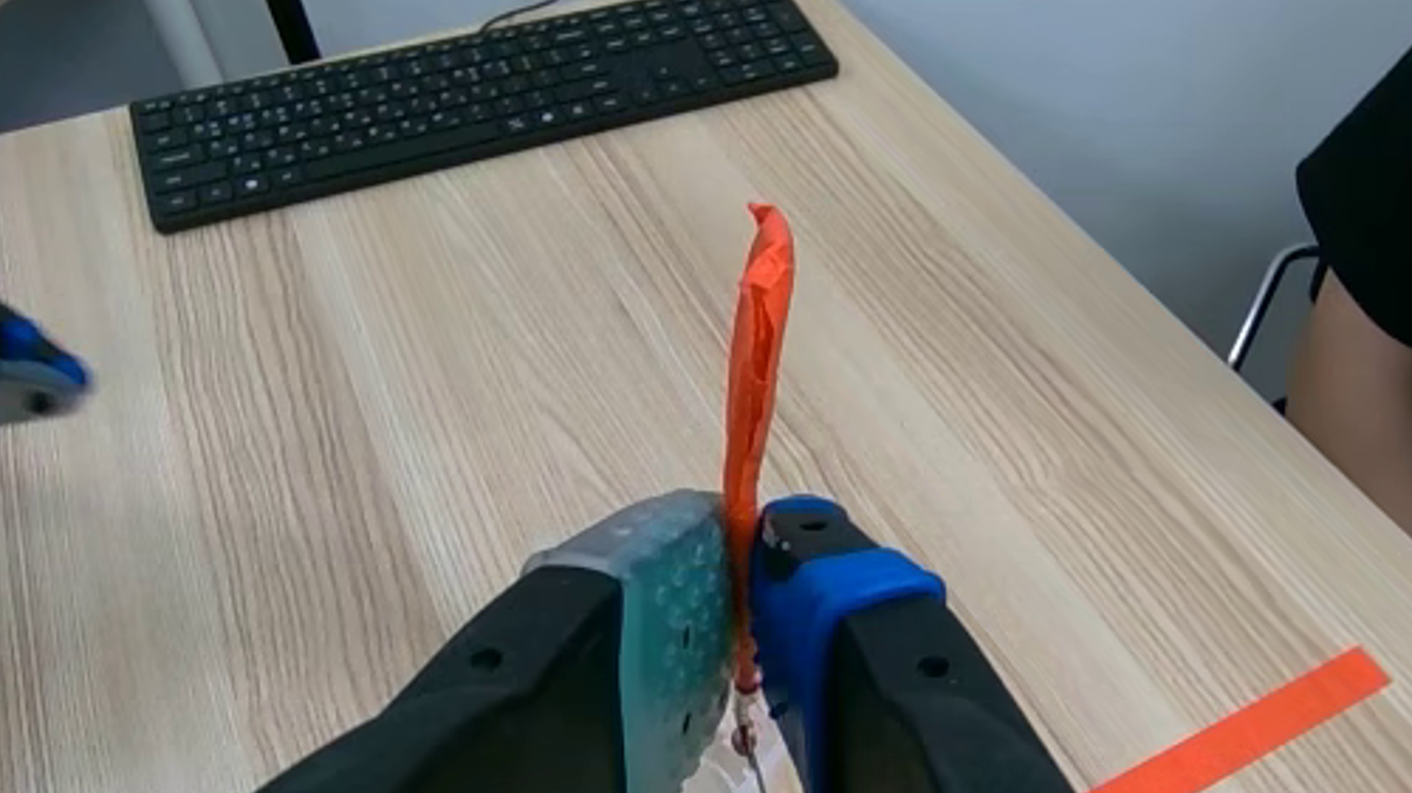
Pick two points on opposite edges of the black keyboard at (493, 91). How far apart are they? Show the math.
Real size ≈ 41.7 cm
Edge pixels: (141, 170), (805, 23)
Size in the image = √((805 - 141)² + (170 - 23)²) = 680 px
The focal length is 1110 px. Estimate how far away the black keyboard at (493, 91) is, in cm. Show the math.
Depth = focal length × real size / size in the image = 1110 × 41.7 / 680 = 68.1 cm
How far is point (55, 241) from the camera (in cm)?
60.8
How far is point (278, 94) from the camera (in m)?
0.672
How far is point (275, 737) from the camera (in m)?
0.429
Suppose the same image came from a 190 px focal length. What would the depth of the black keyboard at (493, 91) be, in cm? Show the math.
Depth = focal length × real size / size in the image = 190 × 41.7 / 680 = 11.7 cm
